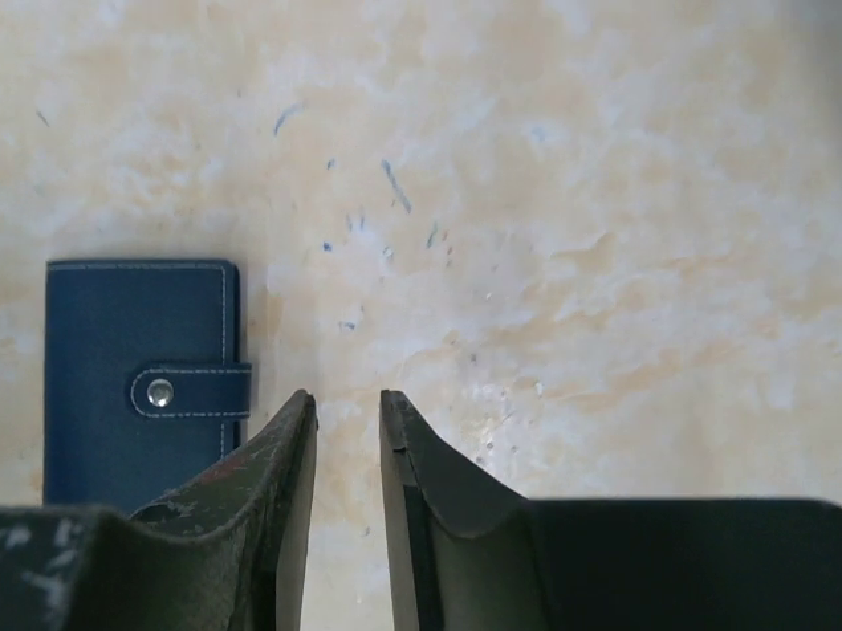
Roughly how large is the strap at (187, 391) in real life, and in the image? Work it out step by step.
Real span: about 4.4 cm
Edge pixels: (130, 391), (249, 391)
Span in pixels = 249 - 130 = 119 px
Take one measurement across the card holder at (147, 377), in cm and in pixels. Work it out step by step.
Real span: about 7.8 cm
Edge pixels: (45, 386), (249, 386)
Span in pixels = 249 - 45 = 204 px
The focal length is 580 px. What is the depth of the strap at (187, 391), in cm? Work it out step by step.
Depth = focal length * real span / span in pixels = 580 * 4.4 / 119 = 21.4 cm
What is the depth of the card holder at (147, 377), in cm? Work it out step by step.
Depth = focal length * real span / span in pixels = 580 * 7.8 / 204 = 22.2 cm
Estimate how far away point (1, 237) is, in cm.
23.8
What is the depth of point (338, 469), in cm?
23.7
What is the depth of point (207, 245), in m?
0.241
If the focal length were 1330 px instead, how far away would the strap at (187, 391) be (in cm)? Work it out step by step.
Depth = focal length * real span / span in pixels = 1330 * 4.4 / 119 = 49.2 cm
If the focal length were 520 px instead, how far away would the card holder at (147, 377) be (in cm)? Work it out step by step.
Depth = focal length * real span / span in pixels = 520 * 7.8 / 204 = 19.9 cm
